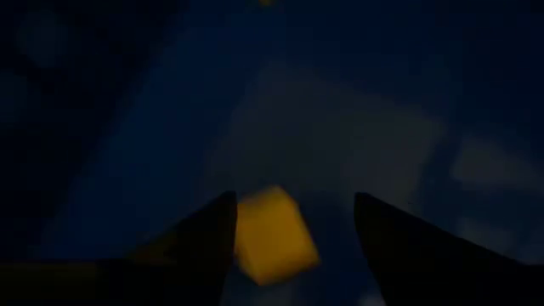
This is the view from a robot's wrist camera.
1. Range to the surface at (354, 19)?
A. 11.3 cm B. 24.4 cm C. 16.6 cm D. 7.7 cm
C
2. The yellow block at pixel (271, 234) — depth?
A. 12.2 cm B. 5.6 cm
A
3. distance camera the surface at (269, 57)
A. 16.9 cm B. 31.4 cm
A
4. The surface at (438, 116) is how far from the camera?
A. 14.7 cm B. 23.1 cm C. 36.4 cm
A
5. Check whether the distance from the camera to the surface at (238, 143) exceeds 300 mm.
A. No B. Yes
A
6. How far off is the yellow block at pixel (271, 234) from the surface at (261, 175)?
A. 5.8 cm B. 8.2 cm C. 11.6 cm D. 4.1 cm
D
